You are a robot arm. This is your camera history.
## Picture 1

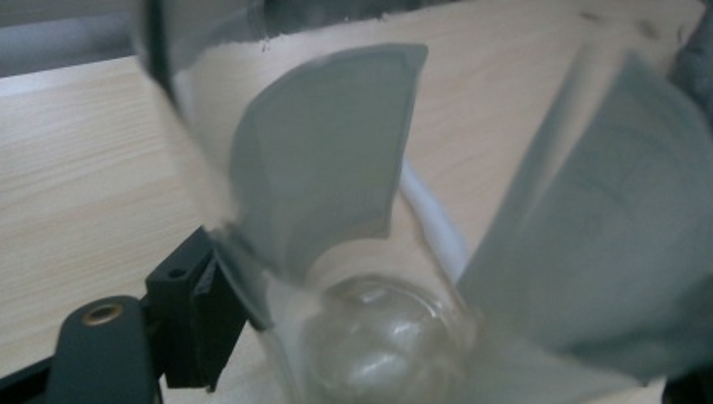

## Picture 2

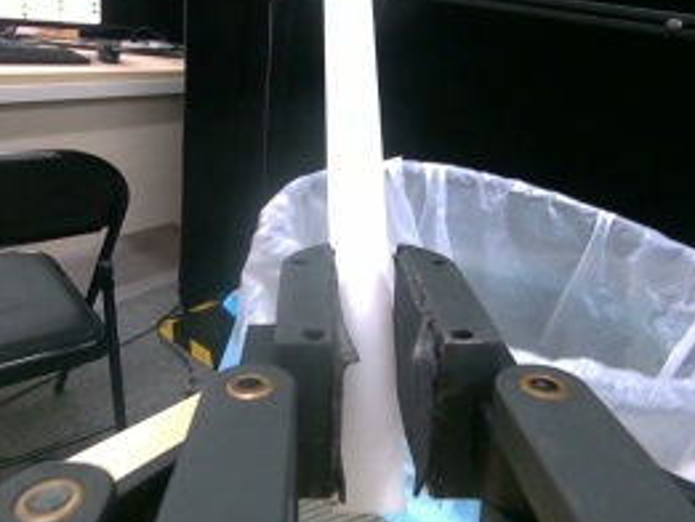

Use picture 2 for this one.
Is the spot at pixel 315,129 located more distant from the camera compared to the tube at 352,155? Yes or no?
Yes.

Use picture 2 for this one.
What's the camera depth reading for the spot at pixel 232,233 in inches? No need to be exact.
65 inches.

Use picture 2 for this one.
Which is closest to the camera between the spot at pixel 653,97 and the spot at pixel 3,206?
The spot at pixel 3,206.

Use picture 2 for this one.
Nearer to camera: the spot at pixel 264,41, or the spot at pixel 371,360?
The spot at pixel 371,360.

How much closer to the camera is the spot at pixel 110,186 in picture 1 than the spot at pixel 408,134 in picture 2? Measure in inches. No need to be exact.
50 inches.

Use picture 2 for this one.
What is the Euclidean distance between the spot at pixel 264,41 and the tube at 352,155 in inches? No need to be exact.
57 inches.

